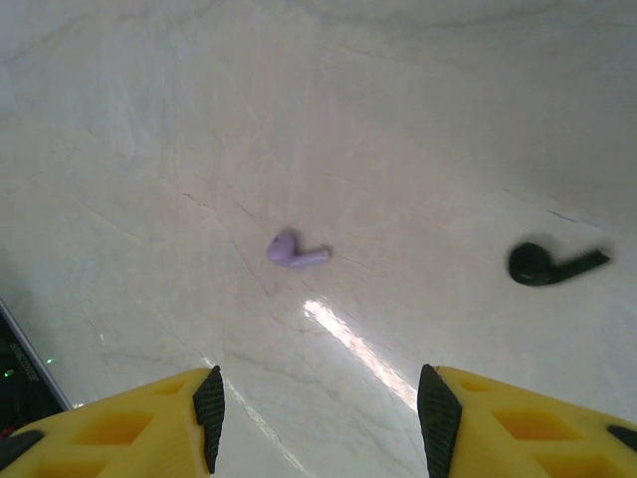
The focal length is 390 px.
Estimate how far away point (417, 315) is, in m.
0.175
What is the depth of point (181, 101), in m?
0.237
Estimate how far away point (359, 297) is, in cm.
18.8
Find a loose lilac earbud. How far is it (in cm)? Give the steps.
Pixel: (284, 249)
Edge pixels: (271, 242), (317, 264)
Size in the image = sqrt((317 - 271)^2 + (264 - 242)^2) = 51 px
True size ≈ 2.7 cm
Depth = focal length * true size / size in the image = 390 * 2.7 / 51 = 20.6 cm
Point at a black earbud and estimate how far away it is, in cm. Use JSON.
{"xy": [551, 264], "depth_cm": 14.5}
